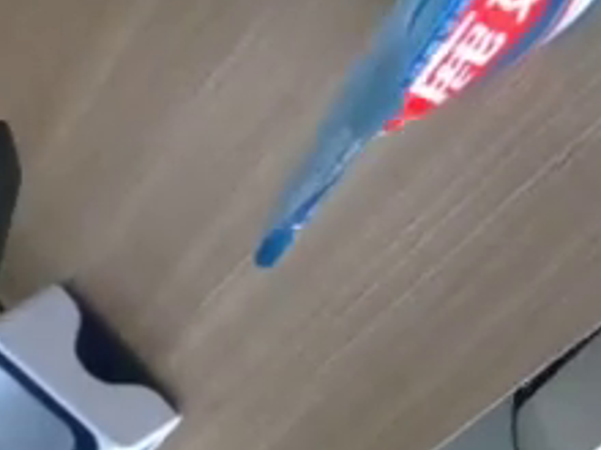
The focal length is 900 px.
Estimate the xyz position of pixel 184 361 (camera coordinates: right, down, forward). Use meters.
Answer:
(-0.065, 0.077, 0.507)

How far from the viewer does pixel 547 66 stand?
1.204 ft

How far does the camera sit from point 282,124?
43.3cm

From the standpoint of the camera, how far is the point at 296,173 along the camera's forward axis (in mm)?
437

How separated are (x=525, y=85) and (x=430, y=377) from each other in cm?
15.0

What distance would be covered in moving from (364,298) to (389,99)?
203mm

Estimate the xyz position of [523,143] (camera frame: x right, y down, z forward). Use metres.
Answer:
(0.096, -0.036, 0.381)

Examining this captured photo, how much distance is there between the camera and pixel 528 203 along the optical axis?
15.28 inches

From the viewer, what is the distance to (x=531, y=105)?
37.5 centimetres

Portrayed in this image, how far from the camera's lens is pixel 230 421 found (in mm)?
504

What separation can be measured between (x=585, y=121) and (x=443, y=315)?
4.49 inches

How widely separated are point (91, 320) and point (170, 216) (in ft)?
0.310

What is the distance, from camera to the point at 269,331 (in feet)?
1.552

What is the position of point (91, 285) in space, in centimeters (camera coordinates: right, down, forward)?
(-12.2, 3.5, 52.5)

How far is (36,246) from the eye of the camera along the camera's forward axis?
0.537 metres

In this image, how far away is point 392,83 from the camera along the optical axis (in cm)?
24.7

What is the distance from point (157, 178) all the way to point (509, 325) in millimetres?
199

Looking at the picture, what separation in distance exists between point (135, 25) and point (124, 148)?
0.068 meters
